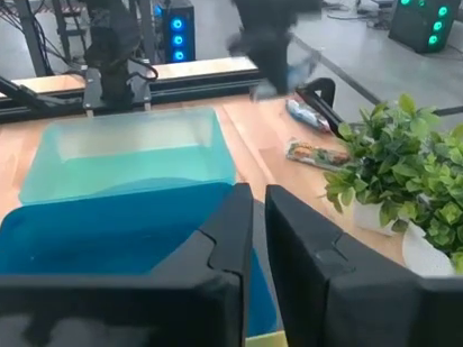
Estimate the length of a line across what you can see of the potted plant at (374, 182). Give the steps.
Real span: about 15.6 cm
Edges: (367, 227), (389, 104)
Span in pixels = sqrt((389 - 367)^2 + (227 - 104)^2) = 125 px
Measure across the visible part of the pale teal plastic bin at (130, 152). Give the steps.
Real span: about 25.3 cm
Edges: (31, 163), (225, 144)
Span in pixels = sqrt((225 - 31)^2 + (163 - 144)^2) = 195 px
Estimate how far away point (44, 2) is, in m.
1.74
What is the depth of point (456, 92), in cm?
260.8
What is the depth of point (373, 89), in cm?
265.2
